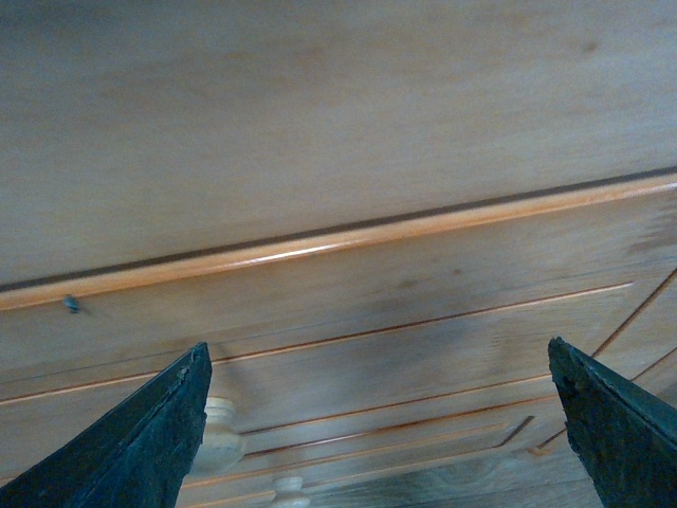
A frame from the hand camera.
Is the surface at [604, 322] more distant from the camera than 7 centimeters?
Yes
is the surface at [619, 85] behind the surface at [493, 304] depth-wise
No
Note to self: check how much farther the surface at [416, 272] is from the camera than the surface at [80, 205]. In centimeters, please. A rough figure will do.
2 centimeters farther.
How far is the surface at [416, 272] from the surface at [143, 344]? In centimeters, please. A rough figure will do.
Around 6 centimeters.
